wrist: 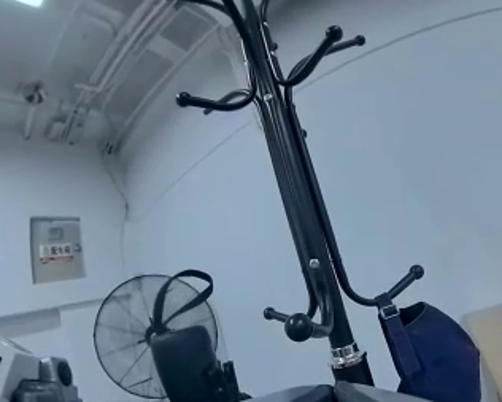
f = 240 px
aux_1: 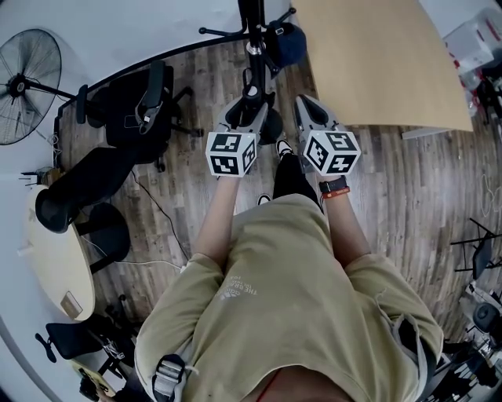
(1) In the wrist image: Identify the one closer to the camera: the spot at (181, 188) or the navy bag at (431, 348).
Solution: The navy bag at (431, 348) is closer to the camera.
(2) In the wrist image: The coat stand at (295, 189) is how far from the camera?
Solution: It's roughly 0.33 m from the lens.
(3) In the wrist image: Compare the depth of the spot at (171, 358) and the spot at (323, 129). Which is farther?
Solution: The spot at (323, 129) is further.
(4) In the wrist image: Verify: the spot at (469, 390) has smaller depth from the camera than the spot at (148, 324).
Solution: Yes
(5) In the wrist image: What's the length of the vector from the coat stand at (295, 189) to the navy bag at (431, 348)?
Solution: That's roughly 0.27 m.
